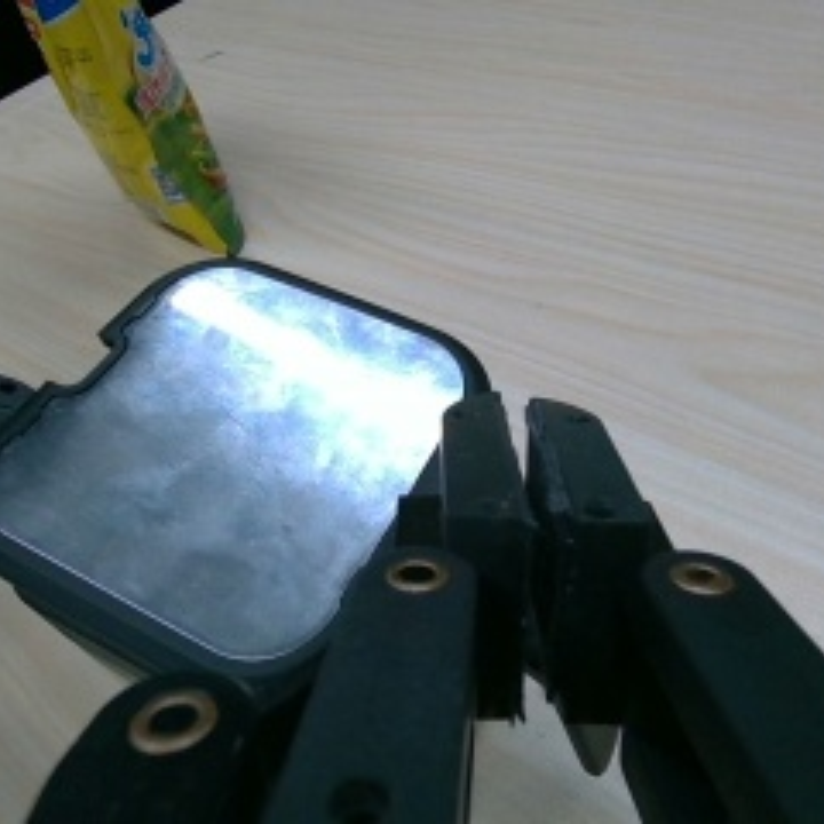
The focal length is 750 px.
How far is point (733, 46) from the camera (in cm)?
39.5
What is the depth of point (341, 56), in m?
0.460
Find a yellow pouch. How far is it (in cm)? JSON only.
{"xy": [108, 60], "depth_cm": 26.5}
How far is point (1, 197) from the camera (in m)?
0.403
